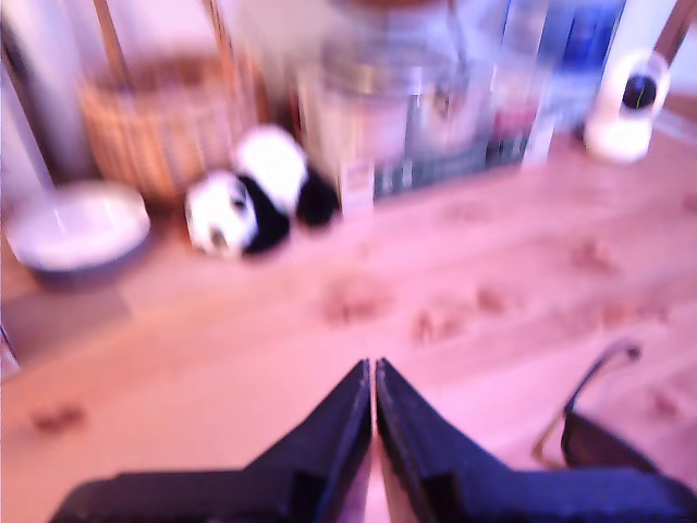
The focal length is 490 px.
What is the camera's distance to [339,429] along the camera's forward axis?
9.3 centimetres

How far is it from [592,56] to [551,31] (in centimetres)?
7.0

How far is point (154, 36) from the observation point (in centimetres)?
59.7

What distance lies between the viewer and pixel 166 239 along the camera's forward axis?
523mm

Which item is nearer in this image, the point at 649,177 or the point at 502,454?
the point at 502,454

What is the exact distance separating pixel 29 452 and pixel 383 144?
0.408 metres

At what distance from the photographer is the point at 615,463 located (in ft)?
1.083

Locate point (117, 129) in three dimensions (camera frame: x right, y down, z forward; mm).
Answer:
(-233, -135, 483)

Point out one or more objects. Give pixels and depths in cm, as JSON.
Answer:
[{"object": "sunglasses", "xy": [594, 437], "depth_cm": 34.5}]

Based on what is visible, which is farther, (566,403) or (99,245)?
(99,245)

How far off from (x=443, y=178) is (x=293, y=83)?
0.209m

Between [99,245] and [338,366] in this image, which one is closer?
[338,366]

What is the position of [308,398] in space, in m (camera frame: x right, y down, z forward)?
(-0.035, 0.098, 0.369)

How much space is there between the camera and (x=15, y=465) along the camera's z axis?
324 millimetres

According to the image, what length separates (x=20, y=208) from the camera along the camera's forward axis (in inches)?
20.81

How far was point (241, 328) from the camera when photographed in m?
0.423

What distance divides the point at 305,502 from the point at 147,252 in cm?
48.8

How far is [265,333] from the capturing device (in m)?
0.419
